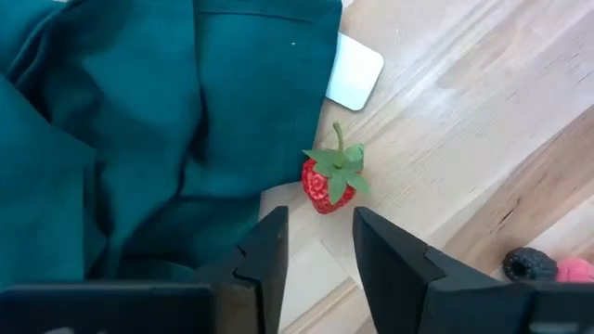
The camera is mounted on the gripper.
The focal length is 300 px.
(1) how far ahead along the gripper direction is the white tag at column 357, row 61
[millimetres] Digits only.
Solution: 87
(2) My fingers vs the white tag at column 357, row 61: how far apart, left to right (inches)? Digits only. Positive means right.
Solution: +0.9
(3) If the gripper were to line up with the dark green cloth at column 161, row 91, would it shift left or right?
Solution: left
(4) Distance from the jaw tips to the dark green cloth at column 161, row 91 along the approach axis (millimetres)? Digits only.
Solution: 69
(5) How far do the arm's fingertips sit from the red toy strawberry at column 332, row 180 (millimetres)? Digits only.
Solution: 44
